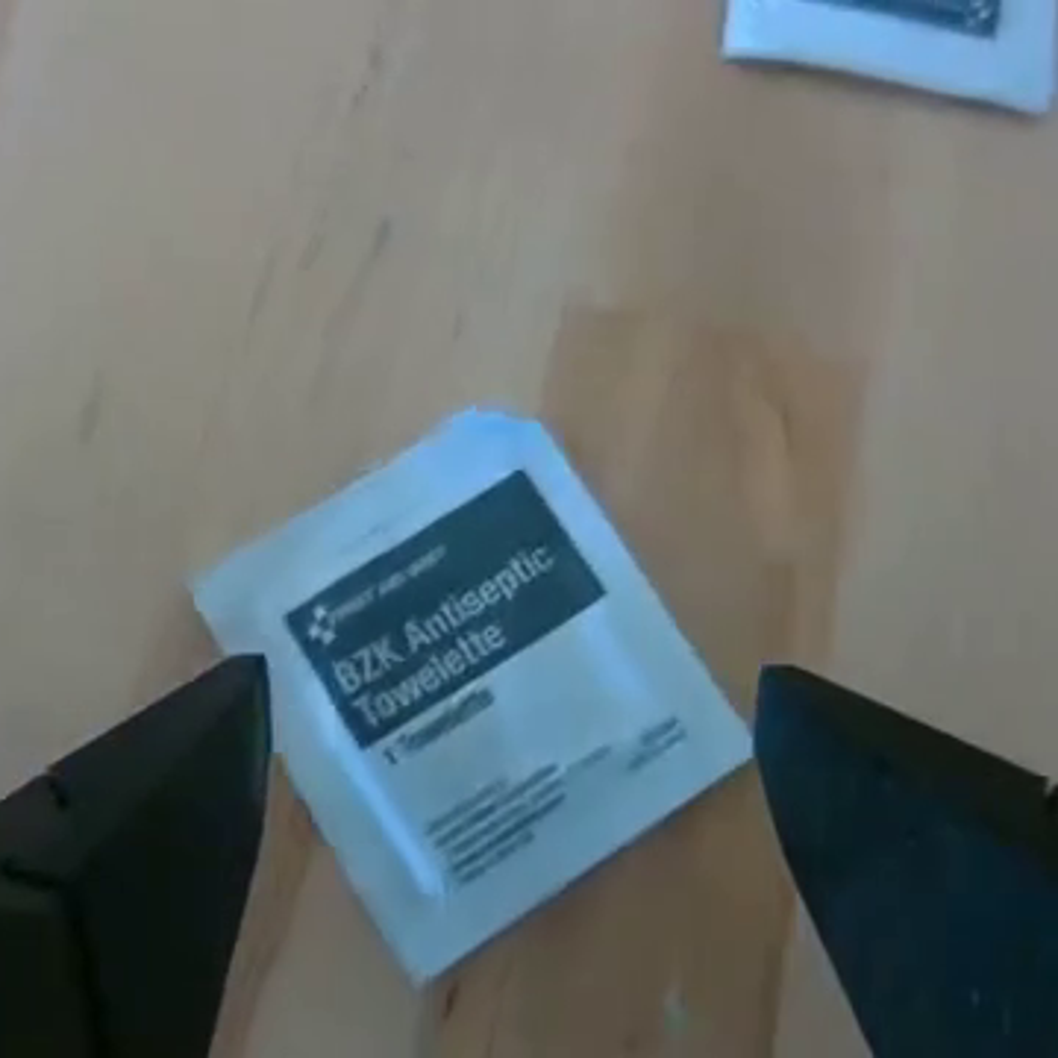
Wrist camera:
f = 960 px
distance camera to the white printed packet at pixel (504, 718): 0.121 meters
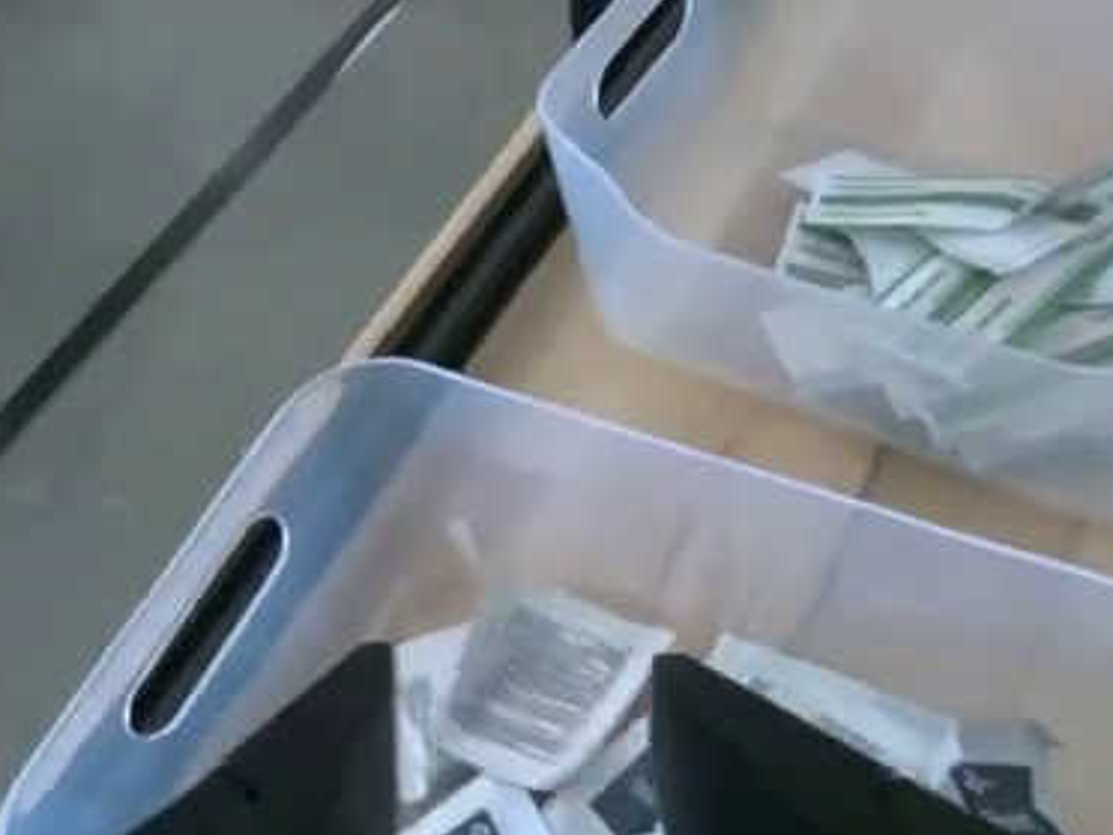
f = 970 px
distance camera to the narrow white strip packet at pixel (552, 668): 0.250 meters
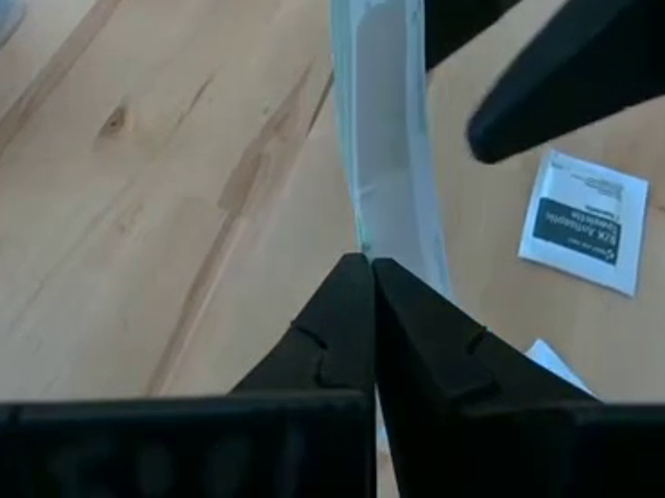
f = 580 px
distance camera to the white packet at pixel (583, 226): 0.251 meters
